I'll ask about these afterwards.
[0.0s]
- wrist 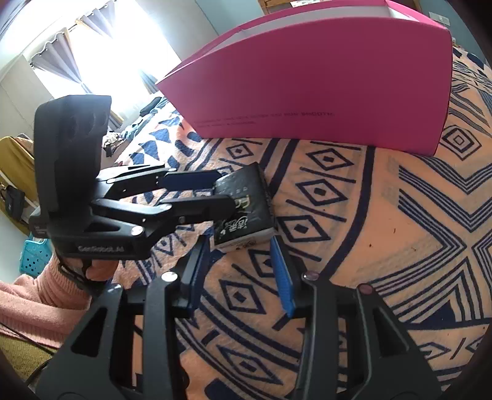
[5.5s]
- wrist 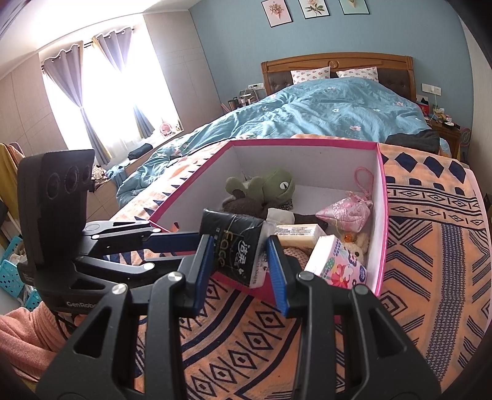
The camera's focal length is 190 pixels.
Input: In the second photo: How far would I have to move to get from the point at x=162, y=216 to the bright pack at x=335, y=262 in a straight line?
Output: That's roughly 24.5 cm.
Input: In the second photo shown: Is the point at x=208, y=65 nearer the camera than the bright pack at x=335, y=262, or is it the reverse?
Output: The bright pack at x=335, y=262, it seems.
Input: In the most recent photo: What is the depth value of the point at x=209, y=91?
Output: About 259.7 cm from the camera.
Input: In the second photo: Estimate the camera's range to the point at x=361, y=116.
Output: Roughly 83.9 cm.
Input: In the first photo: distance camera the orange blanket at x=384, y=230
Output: Somewhere near 9.3 cm.
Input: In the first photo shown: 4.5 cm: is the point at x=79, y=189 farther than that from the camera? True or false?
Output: True
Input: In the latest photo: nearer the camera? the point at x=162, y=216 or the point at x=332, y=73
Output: The nearer one is the point at x=162, y=216.
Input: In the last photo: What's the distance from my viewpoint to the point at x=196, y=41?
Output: 215.8 cm from the camera.
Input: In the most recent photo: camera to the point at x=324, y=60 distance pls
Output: It's 146.4 cm away.
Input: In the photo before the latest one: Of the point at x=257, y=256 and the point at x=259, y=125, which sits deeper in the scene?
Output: That's the point at x=259, y=125.
